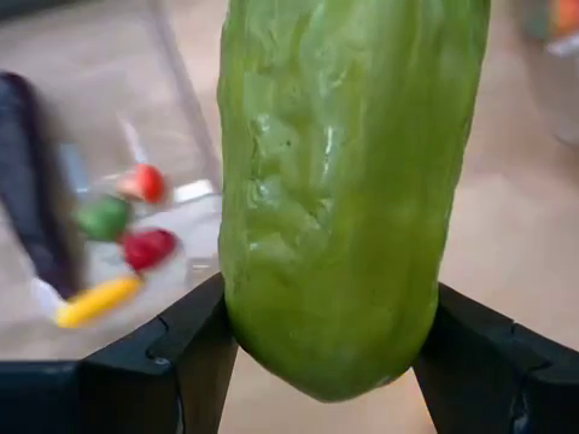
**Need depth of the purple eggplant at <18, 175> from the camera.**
Measured from the camera, the purple eggplant at <18, 175> is 254 millimeters away.

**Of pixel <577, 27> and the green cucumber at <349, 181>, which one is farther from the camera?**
When the green cucumber at <349, 181> and pixel <577, 27> are compared by camera distance, the farther is pixel <577, 27>.

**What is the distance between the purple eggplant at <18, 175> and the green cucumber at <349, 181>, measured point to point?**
Between the purple eggplant at <18, 175> and the green cucumber at <349, 181>, the distance is 270 millimeters.

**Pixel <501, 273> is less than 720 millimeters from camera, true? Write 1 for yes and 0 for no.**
1

